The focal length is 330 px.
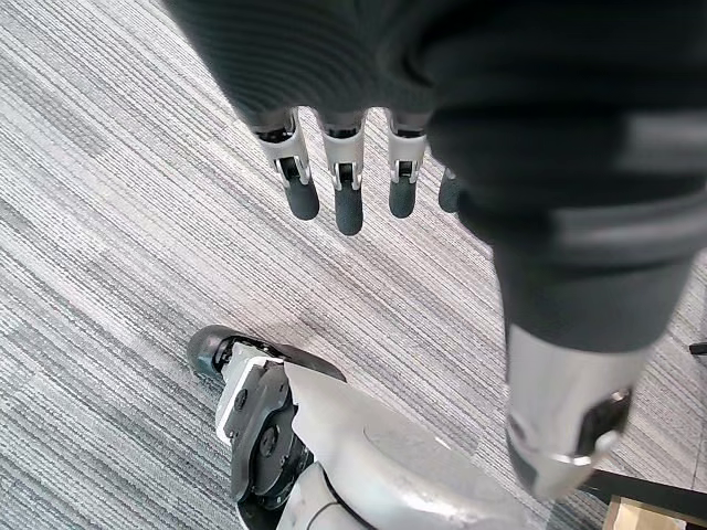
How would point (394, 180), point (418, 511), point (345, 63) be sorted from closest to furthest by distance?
point (345, 63) → point (418, 511) → point (394, 180)

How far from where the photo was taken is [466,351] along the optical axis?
1.645 feet

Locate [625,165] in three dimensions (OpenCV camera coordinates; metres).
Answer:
(0.035, -0.015, 0.044)

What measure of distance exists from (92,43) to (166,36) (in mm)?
97

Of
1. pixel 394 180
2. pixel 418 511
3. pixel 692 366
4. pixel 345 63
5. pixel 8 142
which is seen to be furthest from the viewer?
pixel 692 366

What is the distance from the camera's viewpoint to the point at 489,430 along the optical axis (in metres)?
0.483

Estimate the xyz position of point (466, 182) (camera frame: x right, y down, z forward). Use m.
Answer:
(0.019, -0.017, 0.060)

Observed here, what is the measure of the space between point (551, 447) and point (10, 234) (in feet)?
1.829

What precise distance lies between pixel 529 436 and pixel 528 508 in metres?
0.529

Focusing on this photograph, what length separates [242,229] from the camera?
0.457 metres

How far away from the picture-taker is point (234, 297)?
43.3 cm

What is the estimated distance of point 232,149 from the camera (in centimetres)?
48.0

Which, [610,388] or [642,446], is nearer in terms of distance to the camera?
[610,388]

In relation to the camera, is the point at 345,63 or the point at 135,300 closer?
the point at 345,63

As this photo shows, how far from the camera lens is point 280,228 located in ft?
1.545

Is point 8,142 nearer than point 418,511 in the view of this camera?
No

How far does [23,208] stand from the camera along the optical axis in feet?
1.299

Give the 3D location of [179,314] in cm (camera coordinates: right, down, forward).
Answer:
(-22.8, 4.8, 41.4)

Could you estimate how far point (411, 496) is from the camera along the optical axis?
9.9 centimetres

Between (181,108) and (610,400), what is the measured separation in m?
0.573

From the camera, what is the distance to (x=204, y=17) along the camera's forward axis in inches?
2.09

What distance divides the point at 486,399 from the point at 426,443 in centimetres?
41.6

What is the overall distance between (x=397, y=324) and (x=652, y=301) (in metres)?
0.432
